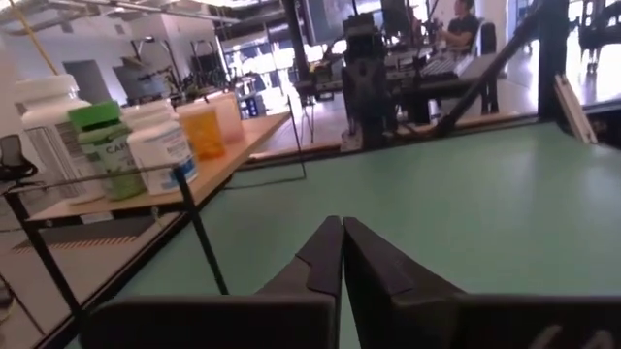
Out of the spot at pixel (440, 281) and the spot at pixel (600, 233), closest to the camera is the spot at pixel (440, 281).
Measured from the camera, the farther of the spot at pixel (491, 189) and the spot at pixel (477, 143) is the spot at pixel (477, 143).
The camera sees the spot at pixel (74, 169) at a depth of 313 mm.
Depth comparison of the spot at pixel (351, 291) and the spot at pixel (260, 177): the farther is the spot at pixel (260, 177).
